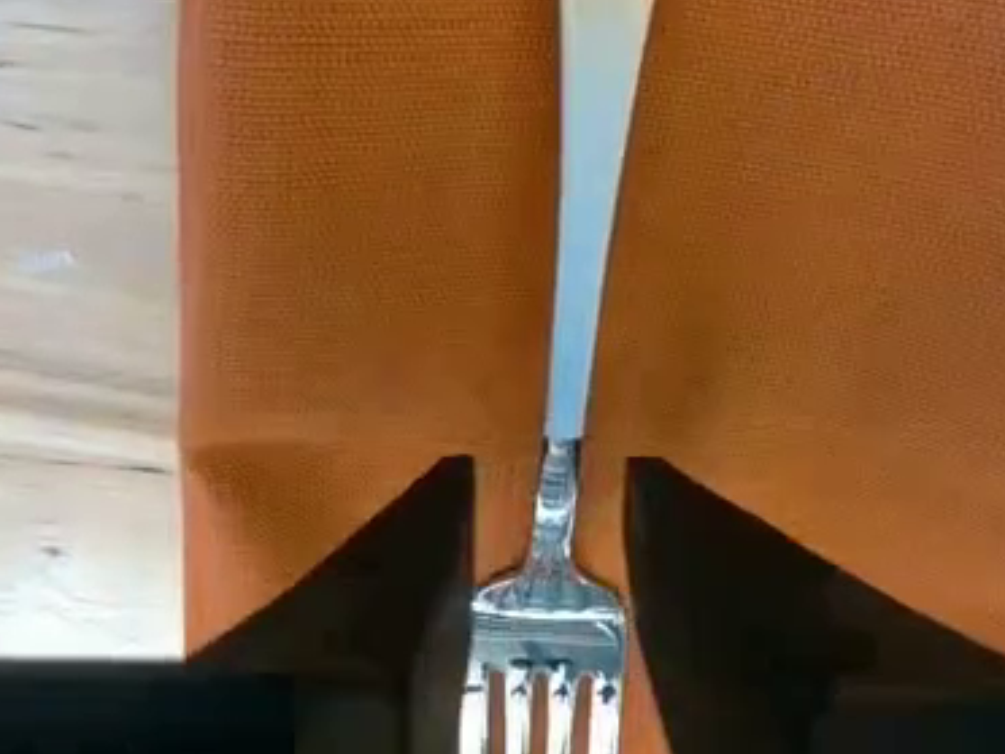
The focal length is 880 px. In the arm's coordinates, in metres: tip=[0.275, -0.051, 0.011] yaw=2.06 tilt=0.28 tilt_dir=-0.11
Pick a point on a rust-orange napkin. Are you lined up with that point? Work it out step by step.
Rust-orange napkin: pixel (360, 258)
Where the gripper would land: (555, 500)
Error right in the picture ≈ -0.022 m
Error up in the picture ≈ 0.032 m
Picture right, in the arm's axes = (cos(yaw), sin(yaw)) = (cos(2.06), sin(2.06)) = (-0.470, 0.883)
Picture up, in the arm's axes = (-sin(yaw), cos(yaw)) = (-0.883, -0.470)
Move = error right × picture right + error up × picture up = -0.022 × (-0.470, 0.883) + 0.032 × (-0.883, -0.470) = (-0.018, -0.034) m
New position = tip + move = (0.275, -0.051) + (-0.018, -0.034) = (0.257, -0.085) m
Distance to move = √((-0.018)² + (-0.034)²) = 0.038 m
Lined up (within 0.02 m)? 0.038 ≥ 0.02, so no
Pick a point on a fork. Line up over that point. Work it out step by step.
Fork: pixel (590, 174)
Where the gripper would land: (555, 500)
Error right in the picture ≈ 0.001 m
Error up in the picture ≈ 0.042 m
Picture right, in the arm's axes = (cos(yaw), sin(yaw)) = (cos(2.06), sin(2.06)) = (-0.470, 0.883)
Picture up, in the arm's axes = (-sin(yaw), cos(yaw)) = (-0.883, -0.470)
Move = error right × picture right + error up × picture up = 0.001 × (-0.470, 0.883) + 0.042 × (-0.883, -0.470) = (-0.038, -0.019) m
New position = tip + move = (0.275, -0.051) + (-0.038, -0.019) = (0.237, -0.070) m
Distance to move = √((-0.038)² + (-0.019)²) = 0.042 m
Lined up before the move (within 0.02 m)? 0.042 ≥ 0.02, so no
